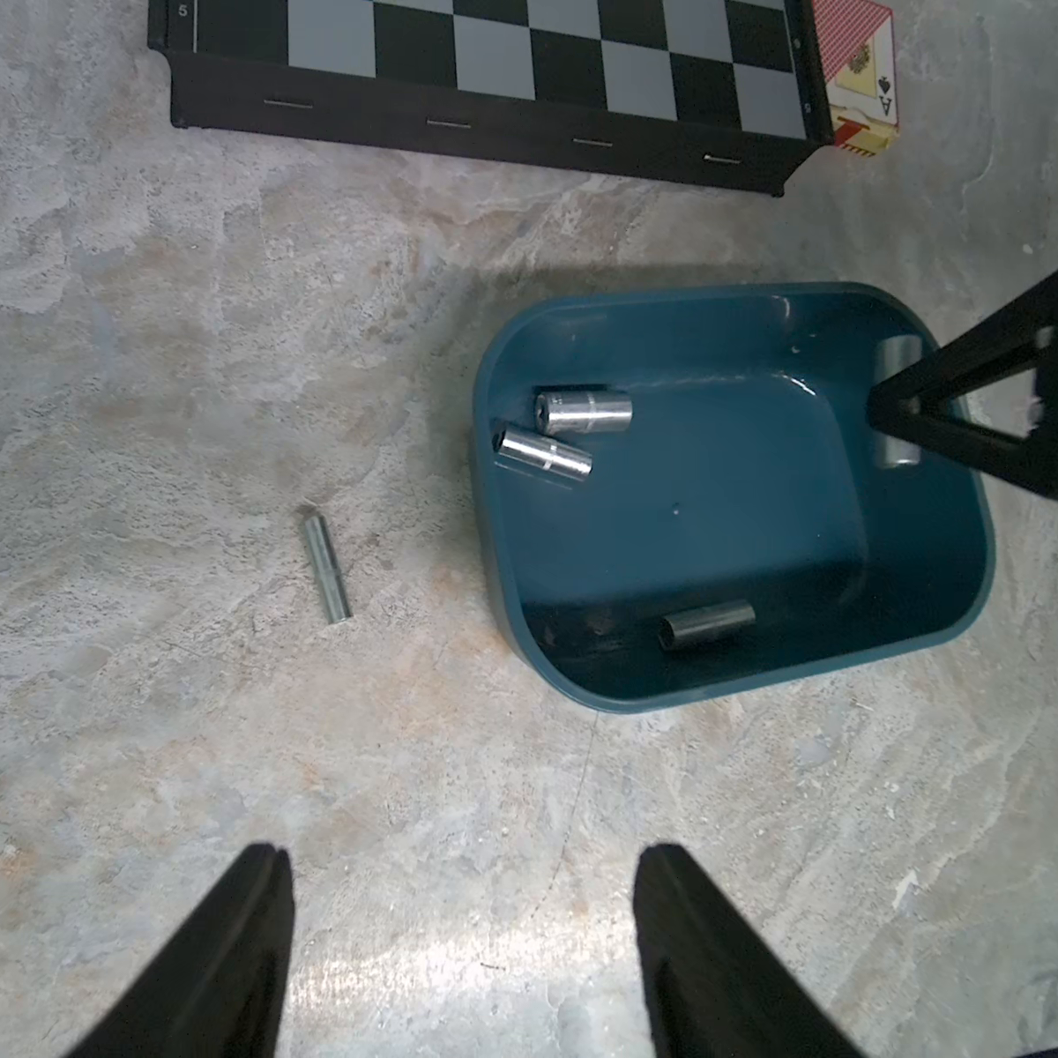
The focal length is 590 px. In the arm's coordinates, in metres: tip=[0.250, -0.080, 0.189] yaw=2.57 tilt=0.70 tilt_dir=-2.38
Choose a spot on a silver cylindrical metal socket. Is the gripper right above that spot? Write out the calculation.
Silver cylindrical metal socket: pixel (577, 409)
Going straight down, the gripper lands at: (387, 742)
Gap right in the image ≈ 0.089 m
Gap up in the image ≈ 0.150 m
Image right, in the arm's axes = (cos(yaw), sin(yaw)) = (cos(2.57), sin(2.57)) = (-0.841, 0.541)
Image up, in the arm's axes = (-sin(yaw), cos(yaw)) = (-0.541, -0.841)
Move = gap right × image right + gap up × image up = 0.089 × (-0.841, 0.541) + 0.150 × (-0.541, -0.841) = (-0.156, -0.078) m
Target = tip + move = (0.250, -0.080) + (-0.156, -0.078) = (0.094, -0.158) m
Distance to move = √((-0.156)² + (-0.078)²) = 0.174 m
Lined up (within 0.02 m)? 0.174 ≥ 0.02, so no
